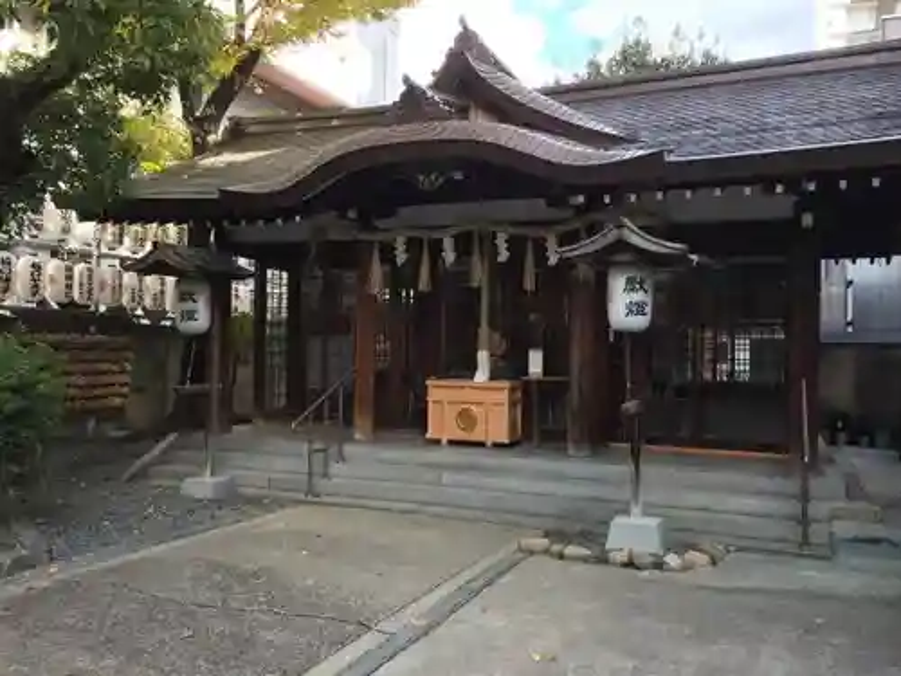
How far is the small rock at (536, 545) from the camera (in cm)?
756.6
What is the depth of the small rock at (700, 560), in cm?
718.6
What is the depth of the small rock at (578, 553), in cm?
734.2
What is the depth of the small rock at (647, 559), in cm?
710.2
